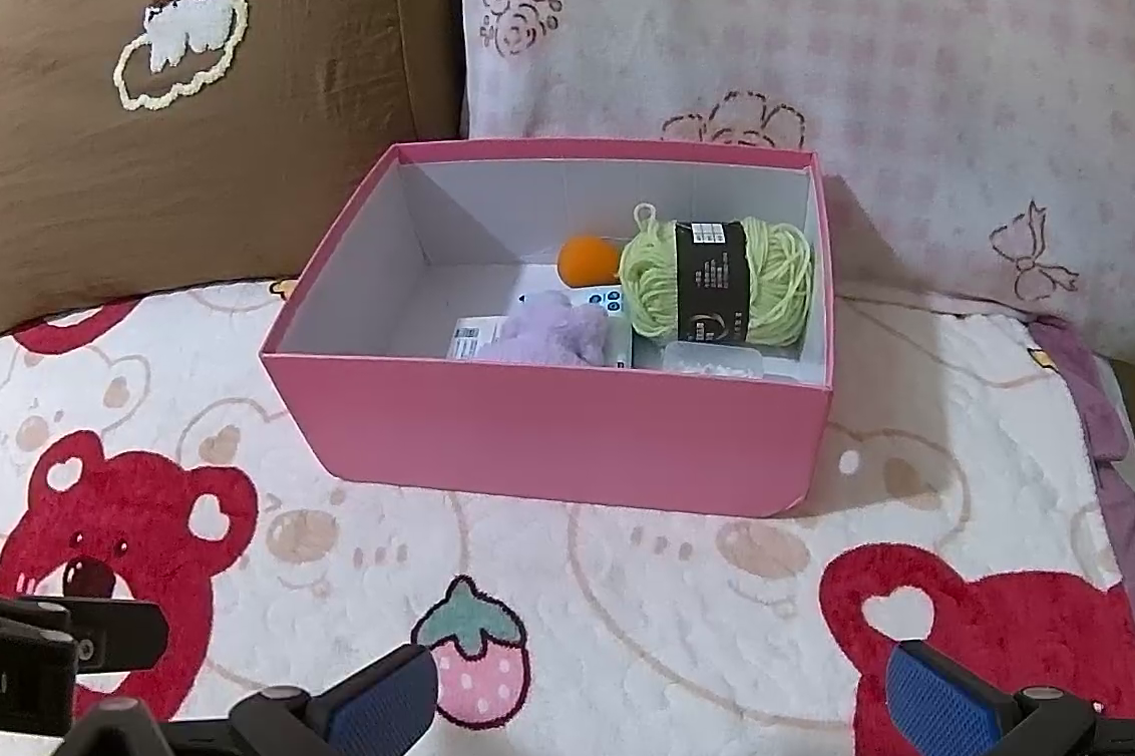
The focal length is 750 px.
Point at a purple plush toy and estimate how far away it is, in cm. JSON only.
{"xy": [545, 329], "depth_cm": 41.5}
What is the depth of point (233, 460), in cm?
43.1
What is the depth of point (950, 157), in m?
0.42
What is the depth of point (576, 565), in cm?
38.6
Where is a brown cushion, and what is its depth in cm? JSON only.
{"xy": [72, 198], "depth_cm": 45.2}
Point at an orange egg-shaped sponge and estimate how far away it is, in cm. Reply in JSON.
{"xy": [591, 261], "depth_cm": 48.2}
